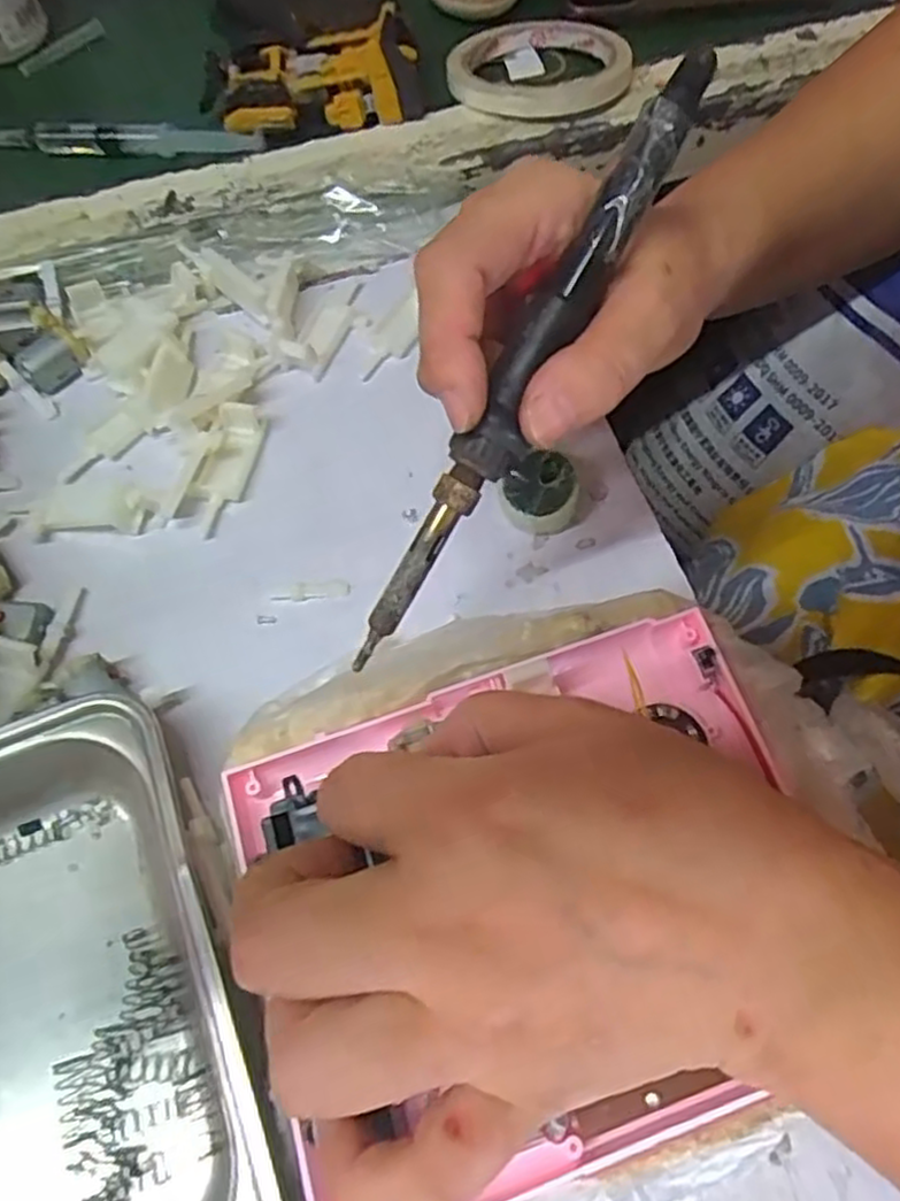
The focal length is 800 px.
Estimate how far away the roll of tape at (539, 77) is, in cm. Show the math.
Opposite edges: (446, 76), (633, 66)
Actual span ≈ 10.2 cm
Apparent span = √((633 - 446)² + (76 - 66)²) = 187 px
Depth = focal length · actual span / apparent span = 800 · 10.2 / 187 = 43.6 cm
